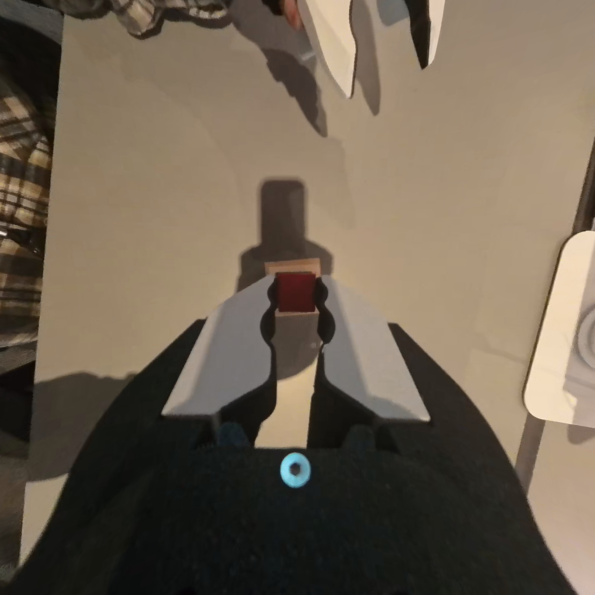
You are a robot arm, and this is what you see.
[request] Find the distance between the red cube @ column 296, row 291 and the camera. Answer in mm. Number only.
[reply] 128
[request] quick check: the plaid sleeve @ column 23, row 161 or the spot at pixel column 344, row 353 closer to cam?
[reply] spot at pixel column 344, row 353
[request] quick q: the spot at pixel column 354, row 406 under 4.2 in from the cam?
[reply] yep
